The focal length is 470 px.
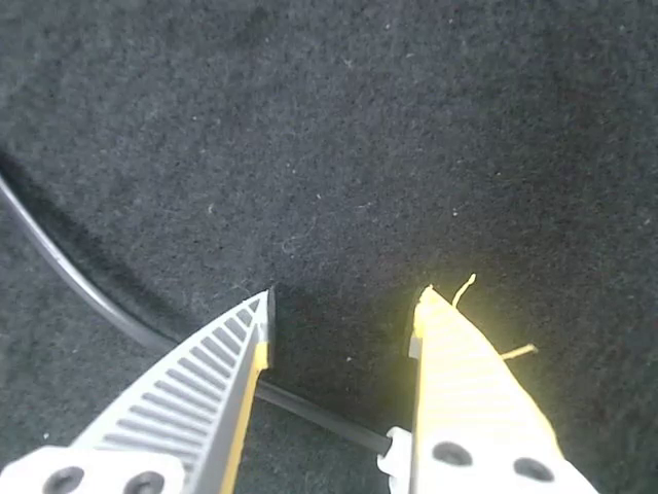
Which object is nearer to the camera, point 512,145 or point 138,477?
point 138,477

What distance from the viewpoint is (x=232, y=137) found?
0.126 metres

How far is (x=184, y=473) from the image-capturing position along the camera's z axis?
70 mm

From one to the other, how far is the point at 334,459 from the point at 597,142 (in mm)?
117

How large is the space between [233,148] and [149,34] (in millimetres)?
36

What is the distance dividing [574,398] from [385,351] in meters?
0.058

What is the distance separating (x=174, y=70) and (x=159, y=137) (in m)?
0.018

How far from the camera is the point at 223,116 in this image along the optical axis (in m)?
0.126

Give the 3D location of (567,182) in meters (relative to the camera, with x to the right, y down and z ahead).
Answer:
(0.070, -0.016, 0.131)

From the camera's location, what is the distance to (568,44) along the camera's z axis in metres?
0.127

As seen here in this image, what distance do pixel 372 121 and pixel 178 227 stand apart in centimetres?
6.0

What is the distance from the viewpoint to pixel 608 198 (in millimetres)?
132

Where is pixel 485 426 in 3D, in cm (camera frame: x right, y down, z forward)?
(2.9, 3.2, 8.2)

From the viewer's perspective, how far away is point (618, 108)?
0.425 feet

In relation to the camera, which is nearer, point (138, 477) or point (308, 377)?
point (138, 477)

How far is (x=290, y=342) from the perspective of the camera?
0.133 metres

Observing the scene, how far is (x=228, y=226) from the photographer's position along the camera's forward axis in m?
0.129

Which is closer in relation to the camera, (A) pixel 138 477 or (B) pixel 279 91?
(A) pixel 138 477

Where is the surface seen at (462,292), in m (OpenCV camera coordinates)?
(0.041, 0.015, 0.134)

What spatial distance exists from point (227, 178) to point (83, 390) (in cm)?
7.1

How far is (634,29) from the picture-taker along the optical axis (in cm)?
12.7
